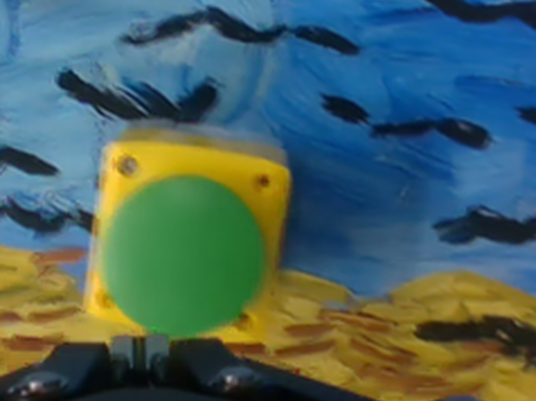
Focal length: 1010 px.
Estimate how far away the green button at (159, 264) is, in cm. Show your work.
True span: about 5.9 cm
Edges: (104, 283), (260, 231)
Span in the image = sqrt((260 - 104)^2 + (283 - 231)^2) = 164 px
Distance from the camera = focal length * true span / span in the image = 1010 * 5.9 / 164 = 36.3 cm
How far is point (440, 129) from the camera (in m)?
0.435
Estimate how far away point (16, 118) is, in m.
0.448
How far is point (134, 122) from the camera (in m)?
0.442
